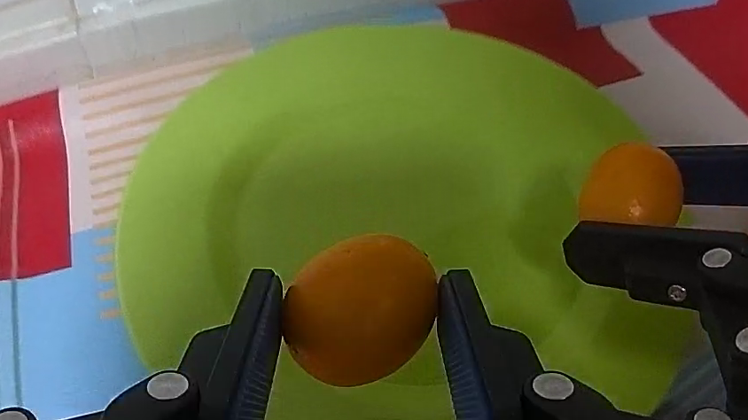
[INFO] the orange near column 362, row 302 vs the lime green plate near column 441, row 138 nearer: The orange
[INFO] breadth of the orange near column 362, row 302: 3cm
